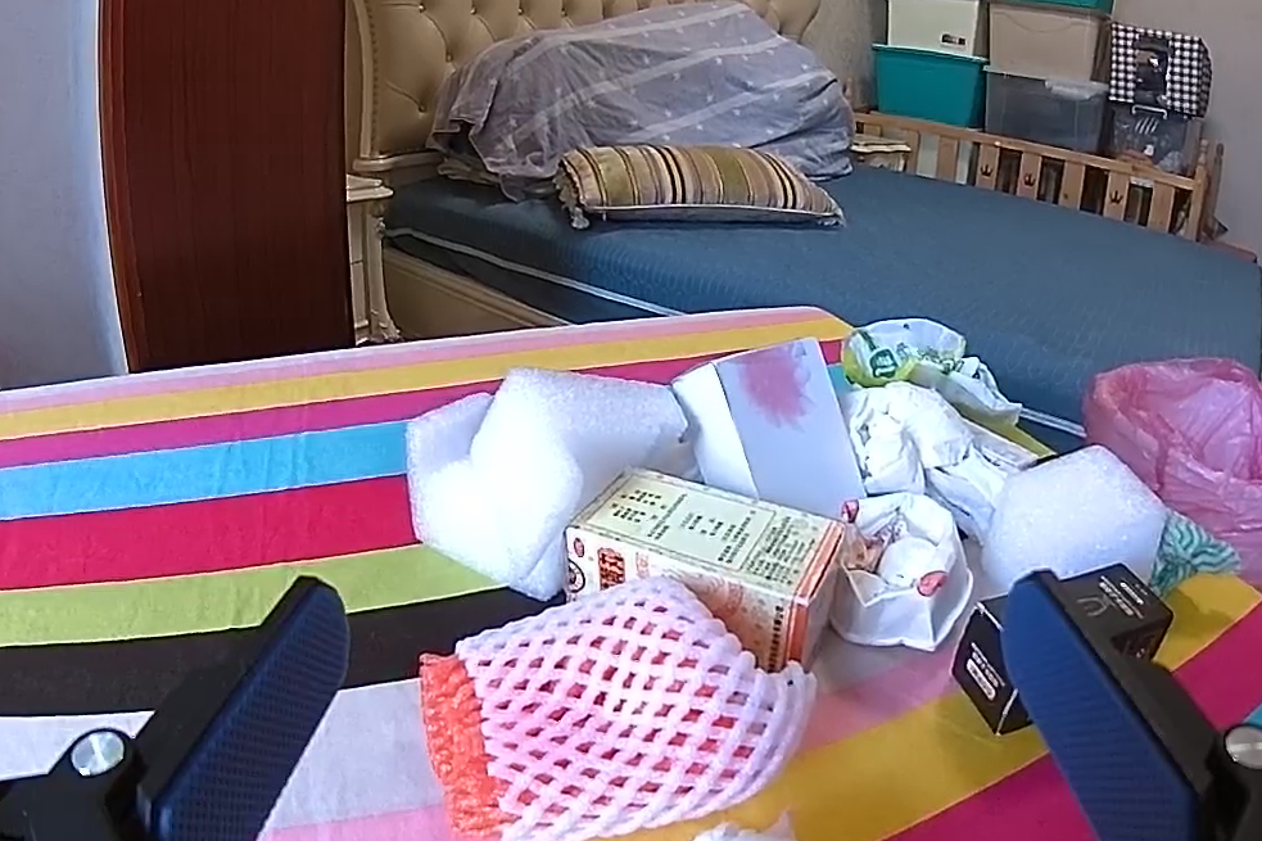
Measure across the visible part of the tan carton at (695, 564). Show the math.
Physical span ≈ 10.2 cm
Opposite edges: (568, 530), (830, 601)
Span in the image = √((830 − 568)² + (601 − 530)²) = 271 px
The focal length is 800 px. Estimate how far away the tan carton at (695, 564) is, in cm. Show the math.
Depth = focal length × physical span / span in the image = 800 × 10.2 / 271 = 30.1 cm
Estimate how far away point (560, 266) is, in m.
1.55
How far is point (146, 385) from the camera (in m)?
0.49
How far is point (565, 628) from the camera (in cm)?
25.1
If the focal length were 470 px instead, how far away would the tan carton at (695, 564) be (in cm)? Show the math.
Depth = focal length × physical span / span in the image = 470 × 10.2 / 271 = 17.7 cm
